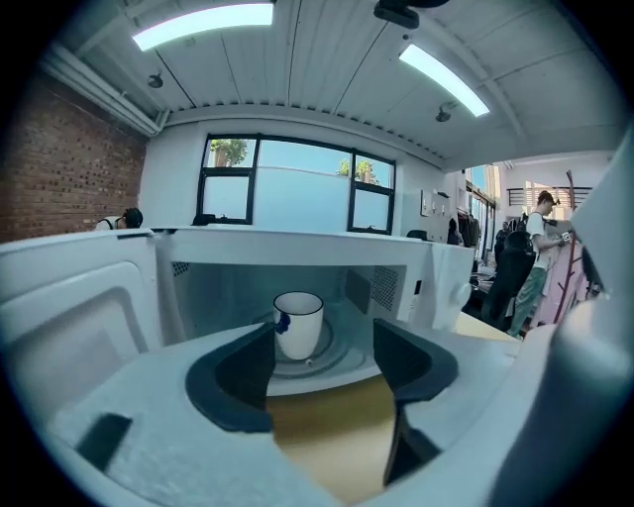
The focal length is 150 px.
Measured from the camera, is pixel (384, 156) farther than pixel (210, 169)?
yes
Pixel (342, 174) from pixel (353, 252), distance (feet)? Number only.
8.6
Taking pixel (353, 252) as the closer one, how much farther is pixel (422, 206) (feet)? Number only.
6.1
